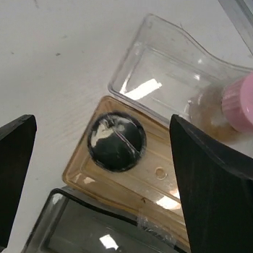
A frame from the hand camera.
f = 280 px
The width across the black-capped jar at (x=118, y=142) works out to 3.8 centimeters.
